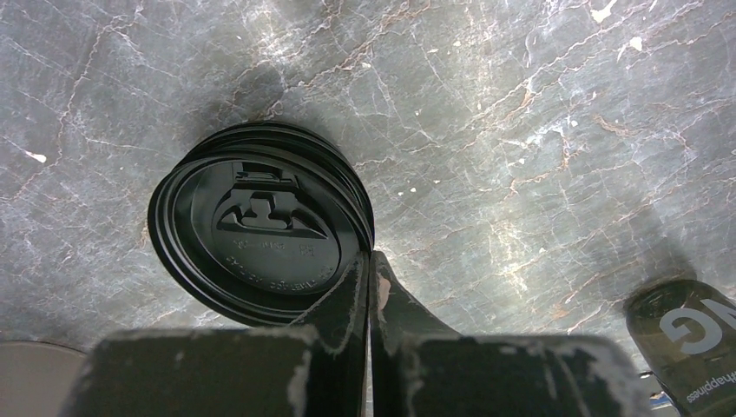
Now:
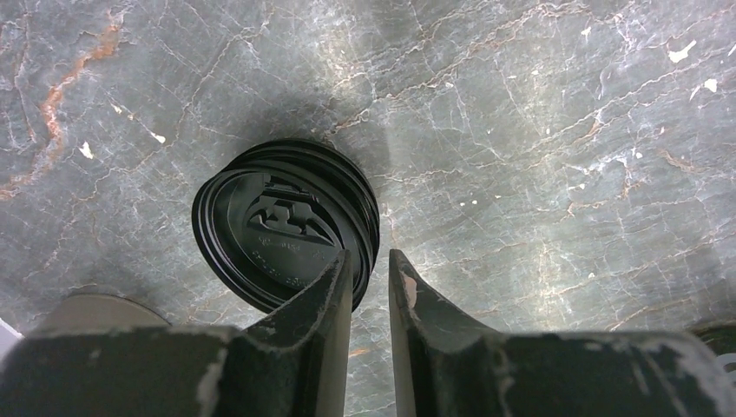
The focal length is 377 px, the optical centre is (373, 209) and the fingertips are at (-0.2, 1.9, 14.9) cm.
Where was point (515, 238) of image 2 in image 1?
[460, 222]
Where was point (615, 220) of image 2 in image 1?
[559, 192]
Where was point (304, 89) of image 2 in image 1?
[202, 85]
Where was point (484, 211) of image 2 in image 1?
[425, 198]
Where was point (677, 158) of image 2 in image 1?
[611, 122]
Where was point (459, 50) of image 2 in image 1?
[371, 25]
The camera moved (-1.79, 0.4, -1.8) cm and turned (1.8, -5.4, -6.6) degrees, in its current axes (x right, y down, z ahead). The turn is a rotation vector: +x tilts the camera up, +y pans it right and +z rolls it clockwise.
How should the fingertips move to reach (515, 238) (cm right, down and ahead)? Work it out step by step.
In image 1: (460, 222)
Lens distortion: small
Corrected for the turn = (460, 222) rotated by (-1.8, 5.4, 6.6) degrees = (496, 247)
Disparity in x = 496 - 515 = -19 px
Pixels from centre = 496 - 373 = 123 px
Depth = (focal length * move right - pixels from centre * move ahead) / disparity = (377 * (-1.79) - 123 * (-1.8)) / (-19) = (-674.83 - (-221.4)) / (-19) = -453.43 / (-19) = 23.9 cm
Right of the camera = (x - centre x) * depth / focal length = (515 - 373) * 23.9 / 377 = 9.0 cm
Down from the camera = (y - centre y) * depth / focal length = (238 - 209) * 23.9 / 377 = 1.8 cm
From the fingertips = (right, down, depth) - fingertips = (9.0, 1.8, 23.9) - (-0.2, 1.9, 14.9) = (9.2, -0.1, 9.0) cm
Would closing now pinch that exact spot? no
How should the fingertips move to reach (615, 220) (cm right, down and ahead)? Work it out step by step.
In image 1: (559, 192)
Lens distortion: small, but there's too little parallax to triangulate reliably
Depth ~ 22.6 cm
Right of the camera ~ 14.7 cm
Down from the camera ~ 0.6 cm
From the fingertips = (right, down, depth) - fingertips = (14.7, 0.6, 22.6) - (-0.2, 1.9, 14.9) = (14.9, -1.3, 7.7) cm
Would closing now pinch that exact spot? no
